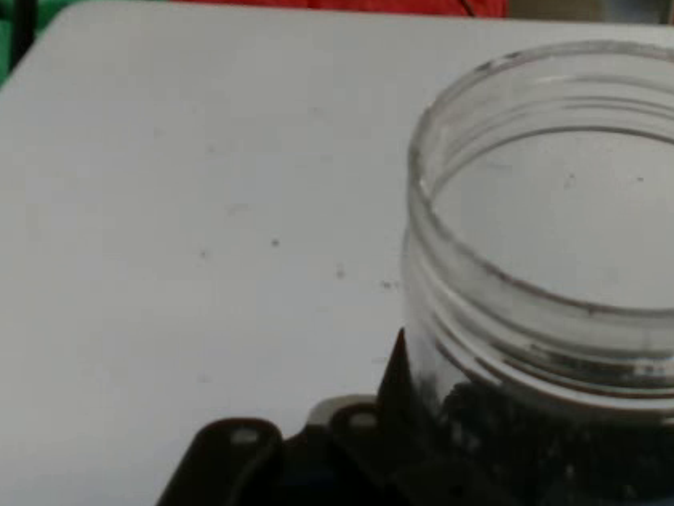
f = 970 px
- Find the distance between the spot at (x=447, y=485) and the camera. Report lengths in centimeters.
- Roughly 11.5 centimeters.
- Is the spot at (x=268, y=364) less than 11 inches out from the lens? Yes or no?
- No.
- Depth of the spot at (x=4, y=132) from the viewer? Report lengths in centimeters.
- Roughly 57.7 centimeters.
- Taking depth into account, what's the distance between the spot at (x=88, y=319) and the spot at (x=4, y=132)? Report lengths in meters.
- Roughly 0.178 meters.
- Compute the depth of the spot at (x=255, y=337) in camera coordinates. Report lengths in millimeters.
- Roughly 442 millimeters.
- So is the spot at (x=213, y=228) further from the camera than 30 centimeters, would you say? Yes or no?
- Yes.
